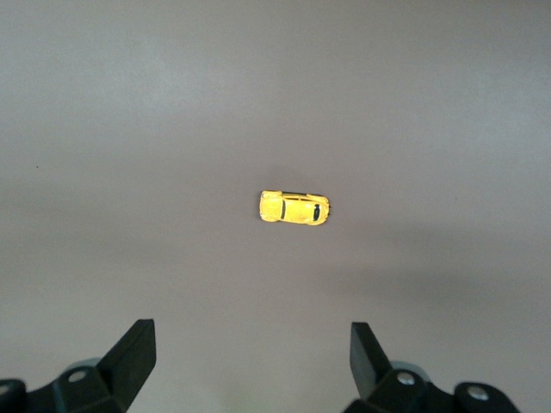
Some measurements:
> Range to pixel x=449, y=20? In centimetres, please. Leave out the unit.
46.1
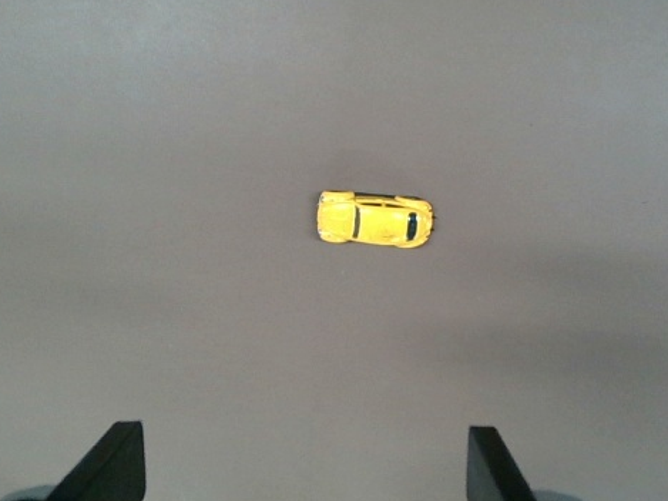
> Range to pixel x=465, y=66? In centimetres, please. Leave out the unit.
48.3
